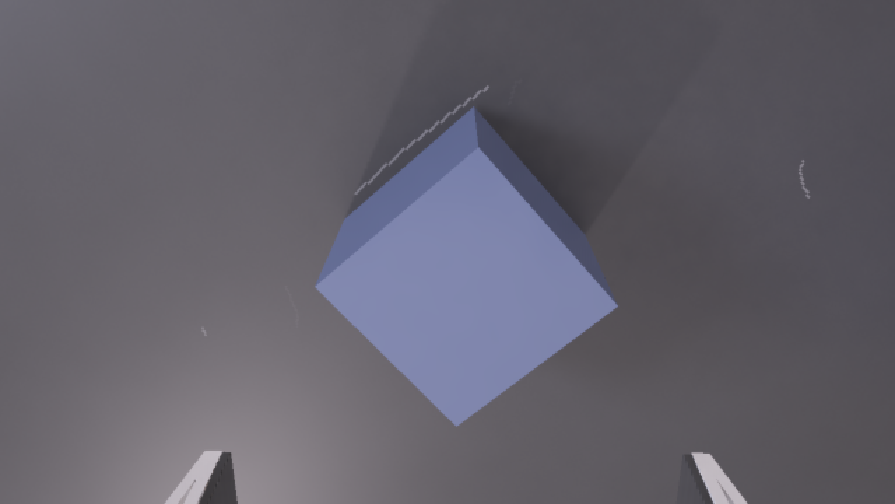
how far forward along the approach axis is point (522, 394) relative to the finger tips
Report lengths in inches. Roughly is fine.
Still 4 in.
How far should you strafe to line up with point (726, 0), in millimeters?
Should be 65 mm right.
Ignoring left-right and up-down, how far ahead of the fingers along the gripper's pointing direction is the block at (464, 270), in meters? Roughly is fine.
Around 0.06 m forward.
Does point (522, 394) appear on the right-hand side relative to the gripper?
Yes
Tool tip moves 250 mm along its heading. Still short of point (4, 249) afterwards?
No
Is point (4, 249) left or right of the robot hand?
I'd say left.
